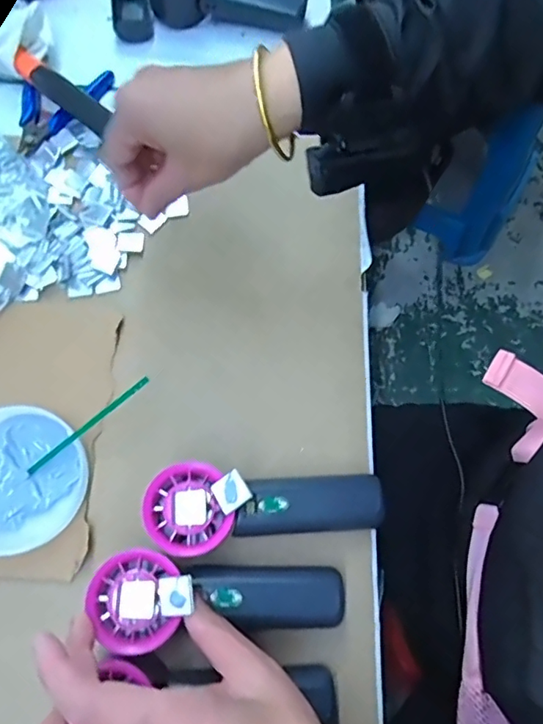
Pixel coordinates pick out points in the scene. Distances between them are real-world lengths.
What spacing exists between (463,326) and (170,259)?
928 mm

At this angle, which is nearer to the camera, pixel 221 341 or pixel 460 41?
pixel 460 41

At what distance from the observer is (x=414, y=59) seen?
11.04 inches

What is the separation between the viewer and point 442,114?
1.044 feet

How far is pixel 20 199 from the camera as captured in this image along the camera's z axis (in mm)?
434

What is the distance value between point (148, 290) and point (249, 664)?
293 millimetres

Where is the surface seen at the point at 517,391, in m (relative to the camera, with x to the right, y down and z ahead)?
(0.174, 0.021, 0.371)

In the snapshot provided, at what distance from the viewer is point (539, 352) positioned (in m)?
1.20

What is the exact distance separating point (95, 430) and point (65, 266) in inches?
5.59

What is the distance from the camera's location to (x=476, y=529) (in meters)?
0.38

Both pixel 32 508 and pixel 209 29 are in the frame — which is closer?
pixel 32 508

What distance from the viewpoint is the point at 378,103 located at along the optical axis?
294mm

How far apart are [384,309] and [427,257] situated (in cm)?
17.2

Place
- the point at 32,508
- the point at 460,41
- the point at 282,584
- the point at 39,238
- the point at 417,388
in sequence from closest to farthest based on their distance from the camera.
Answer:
the point at 460,41 → the point at 282,584 → the point at 32,508 → the point at 39,238 → the point at 417,388

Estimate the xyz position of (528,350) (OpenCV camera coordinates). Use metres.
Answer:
(0.588, -0.026, 1.200)

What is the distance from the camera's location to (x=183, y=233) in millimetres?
463

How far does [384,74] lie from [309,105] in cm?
4.3

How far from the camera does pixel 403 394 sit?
1.16 metres

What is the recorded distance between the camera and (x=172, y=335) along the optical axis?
1.440 ft

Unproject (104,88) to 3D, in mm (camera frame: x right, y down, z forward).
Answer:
(-163, -267, 517)

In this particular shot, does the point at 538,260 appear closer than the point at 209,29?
No

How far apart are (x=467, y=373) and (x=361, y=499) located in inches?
35.33

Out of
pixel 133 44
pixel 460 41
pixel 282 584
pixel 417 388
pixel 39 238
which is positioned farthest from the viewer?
pixel 417 388
